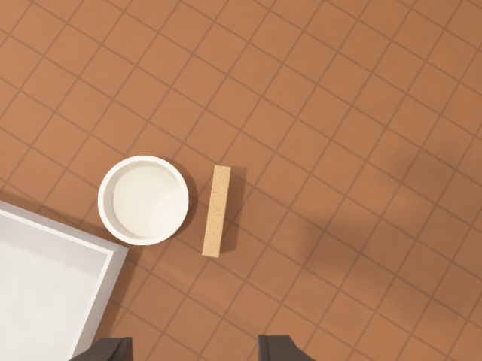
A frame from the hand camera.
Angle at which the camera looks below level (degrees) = 84
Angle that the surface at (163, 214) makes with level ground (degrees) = 0
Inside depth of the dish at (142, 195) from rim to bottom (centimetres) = 2.2
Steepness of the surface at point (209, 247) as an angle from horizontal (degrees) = 0
